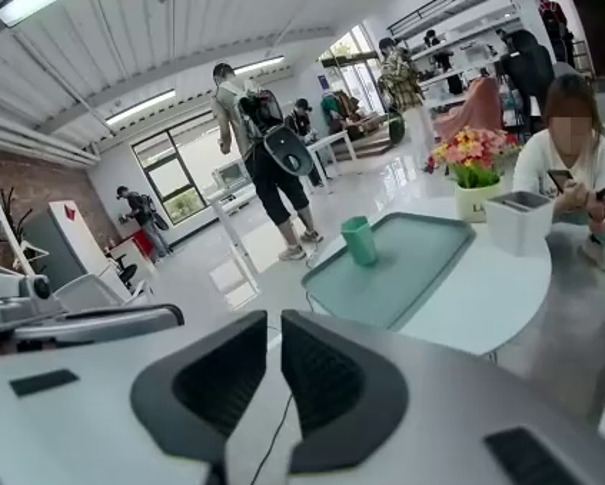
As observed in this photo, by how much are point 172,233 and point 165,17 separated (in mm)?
3711

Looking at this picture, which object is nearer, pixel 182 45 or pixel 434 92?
pixel 182 45

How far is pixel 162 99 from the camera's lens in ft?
7.862

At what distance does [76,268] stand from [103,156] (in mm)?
3299

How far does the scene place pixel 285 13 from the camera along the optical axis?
2.098 meters

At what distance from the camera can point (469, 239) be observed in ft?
1.299

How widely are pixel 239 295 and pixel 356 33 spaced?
6257 mm

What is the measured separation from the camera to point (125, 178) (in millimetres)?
3382

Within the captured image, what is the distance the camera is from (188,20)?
1.451 metres

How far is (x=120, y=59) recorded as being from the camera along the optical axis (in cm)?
143.3

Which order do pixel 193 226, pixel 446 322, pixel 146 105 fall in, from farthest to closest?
pixel 193 226 > pixel 146 105 > pixel 446 322

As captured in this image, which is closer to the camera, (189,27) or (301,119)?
(189,27)

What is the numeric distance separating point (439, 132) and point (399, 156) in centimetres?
143.3

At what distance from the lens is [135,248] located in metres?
2.777

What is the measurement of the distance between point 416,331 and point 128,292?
276.8 cm

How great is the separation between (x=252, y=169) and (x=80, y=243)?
6.006ft

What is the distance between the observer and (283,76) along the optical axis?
4082mm

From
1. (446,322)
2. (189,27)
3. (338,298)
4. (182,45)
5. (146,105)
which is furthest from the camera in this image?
(146,105)

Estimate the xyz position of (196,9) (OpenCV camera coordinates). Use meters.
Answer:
(-1.091, -2.524, 1.335)

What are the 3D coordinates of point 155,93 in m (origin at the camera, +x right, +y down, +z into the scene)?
(-2.426, -2.423, 2.527)

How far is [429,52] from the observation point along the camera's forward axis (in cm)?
221.8

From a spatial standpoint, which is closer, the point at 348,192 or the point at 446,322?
the point at 446,322

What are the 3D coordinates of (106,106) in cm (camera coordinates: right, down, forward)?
(-290.0, -193.3, 200.4)
